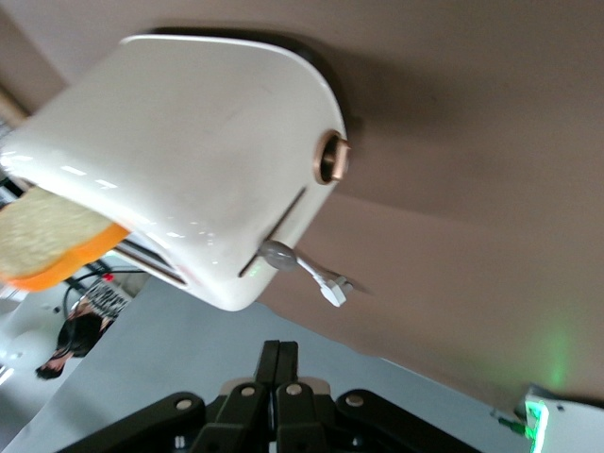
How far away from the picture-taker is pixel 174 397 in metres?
0.103

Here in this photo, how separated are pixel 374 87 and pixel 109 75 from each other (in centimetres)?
19.2

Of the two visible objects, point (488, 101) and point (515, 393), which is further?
point (515, 393)

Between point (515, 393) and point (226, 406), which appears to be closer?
point (226, 406)

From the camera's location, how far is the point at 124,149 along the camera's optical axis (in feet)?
0.667

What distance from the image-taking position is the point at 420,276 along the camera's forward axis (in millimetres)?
411

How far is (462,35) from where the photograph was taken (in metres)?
0.192

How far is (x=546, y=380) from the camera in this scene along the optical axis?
0.449 m

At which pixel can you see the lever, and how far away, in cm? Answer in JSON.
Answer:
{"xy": [284, 258], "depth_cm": 20.9}

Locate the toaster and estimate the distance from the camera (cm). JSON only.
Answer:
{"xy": [199, 160], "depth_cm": 19.5}

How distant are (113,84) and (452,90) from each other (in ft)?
0.747

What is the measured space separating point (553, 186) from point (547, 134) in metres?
0.042

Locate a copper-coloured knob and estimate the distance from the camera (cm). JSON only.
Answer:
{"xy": [332, 157], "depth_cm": 25.7}

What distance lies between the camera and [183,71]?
0.799 ft

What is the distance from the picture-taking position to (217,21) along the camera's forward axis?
0.269 m

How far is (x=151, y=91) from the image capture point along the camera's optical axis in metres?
0.237

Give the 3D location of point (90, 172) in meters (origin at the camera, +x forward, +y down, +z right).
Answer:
(0.203, -0.031, -0.121)

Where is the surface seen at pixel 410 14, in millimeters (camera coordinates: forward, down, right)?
(198, -117, 57)

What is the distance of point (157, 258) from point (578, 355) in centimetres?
42.1

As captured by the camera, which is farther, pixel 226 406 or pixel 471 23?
pixel 471 23
